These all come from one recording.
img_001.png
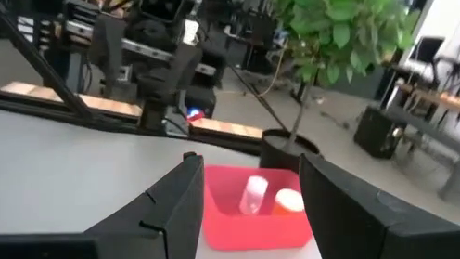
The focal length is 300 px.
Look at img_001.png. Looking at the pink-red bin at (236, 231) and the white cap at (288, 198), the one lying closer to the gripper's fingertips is the pink-red bin.
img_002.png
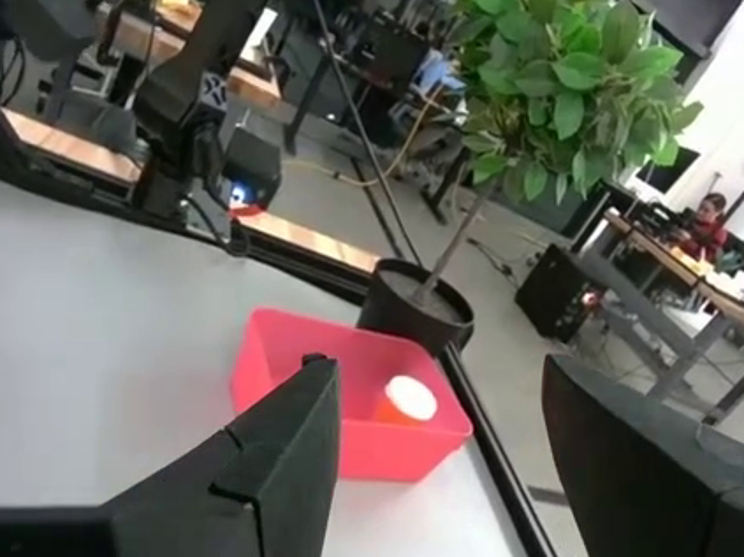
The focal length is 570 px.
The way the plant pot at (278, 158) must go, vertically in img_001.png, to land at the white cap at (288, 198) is down.
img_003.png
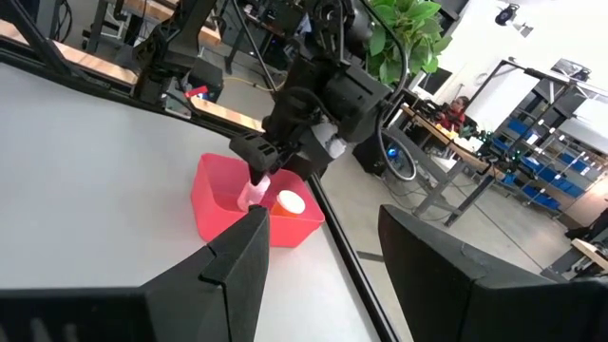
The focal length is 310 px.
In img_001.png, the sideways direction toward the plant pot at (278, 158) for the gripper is right.
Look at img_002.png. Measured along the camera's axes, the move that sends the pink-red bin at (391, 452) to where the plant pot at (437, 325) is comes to 42 millimetres to the right, 91 millimetres up and 111 millimetres forward.
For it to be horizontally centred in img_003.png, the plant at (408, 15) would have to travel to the left.
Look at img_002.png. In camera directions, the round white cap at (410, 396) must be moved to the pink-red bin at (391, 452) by 15 millimetres to the left, 38 millimetres down and 29 millimetres back.
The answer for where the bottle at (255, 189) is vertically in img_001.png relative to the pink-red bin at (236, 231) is up.
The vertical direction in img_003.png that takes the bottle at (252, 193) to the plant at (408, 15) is up.
